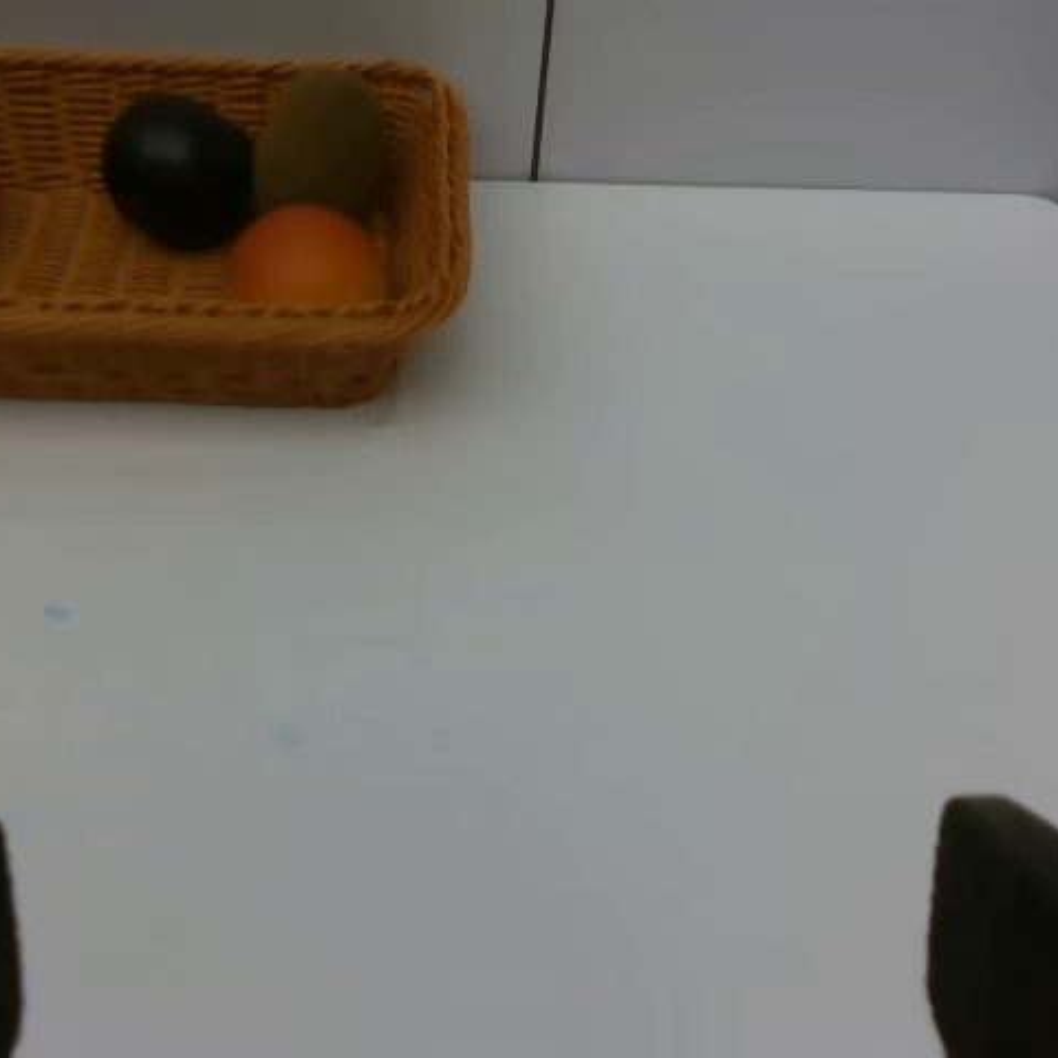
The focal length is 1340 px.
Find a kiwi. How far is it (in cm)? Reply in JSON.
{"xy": [322, 142], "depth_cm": 60.0}
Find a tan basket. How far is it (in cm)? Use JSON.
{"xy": [62, 307], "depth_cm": 51.3}
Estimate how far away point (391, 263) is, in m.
0.627
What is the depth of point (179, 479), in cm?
53.5
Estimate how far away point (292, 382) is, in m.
0.551
